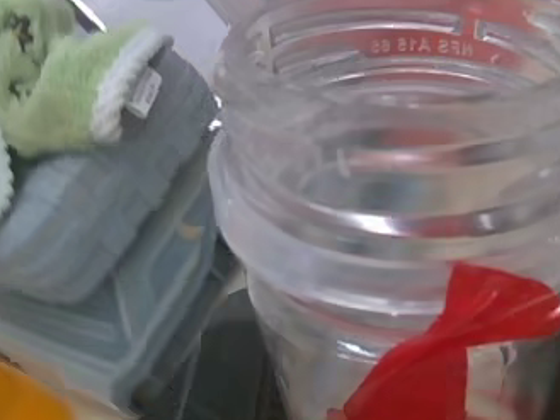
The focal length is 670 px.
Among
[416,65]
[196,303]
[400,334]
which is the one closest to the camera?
[400,334]

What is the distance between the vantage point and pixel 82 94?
268 mm

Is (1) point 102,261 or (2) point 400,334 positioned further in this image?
(1) point 102,261

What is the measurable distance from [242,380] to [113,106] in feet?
0.704

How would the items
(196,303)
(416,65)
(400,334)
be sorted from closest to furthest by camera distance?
(400,334)
(416,65)
(196,303)

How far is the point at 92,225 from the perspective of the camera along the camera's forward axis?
275mm

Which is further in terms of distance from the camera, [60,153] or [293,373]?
[60,153]

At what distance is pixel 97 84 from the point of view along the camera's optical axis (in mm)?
268

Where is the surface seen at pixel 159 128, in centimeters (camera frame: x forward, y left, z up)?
(29.2, 5.1, 3.5)

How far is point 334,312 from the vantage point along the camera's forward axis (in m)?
0.063

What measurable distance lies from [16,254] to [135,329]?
2.14 inches

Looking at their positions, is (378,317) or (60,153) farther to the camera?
(60,153)

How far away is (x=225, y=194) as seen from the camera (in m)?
0.070

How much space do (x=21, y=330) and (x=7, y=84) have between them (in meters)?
0.109

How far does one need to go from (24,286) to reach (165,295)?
60mm

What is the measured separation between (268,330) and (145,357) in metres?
0.186

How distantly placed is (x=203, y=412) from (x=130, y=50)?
0.237 m

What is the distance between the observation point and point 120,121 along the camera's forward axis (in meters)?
0.266

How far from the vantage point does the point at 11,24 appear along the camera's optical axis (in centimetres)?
29.0

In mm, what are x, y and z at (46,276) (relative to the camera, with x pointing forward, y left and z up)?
(270, 90, -26)

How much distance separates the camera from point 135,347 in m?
0.250

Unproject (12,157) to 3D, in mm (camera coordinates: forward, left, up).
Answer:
(284, 108, 22)

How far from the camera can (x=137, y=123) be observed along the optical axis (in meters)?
0.284
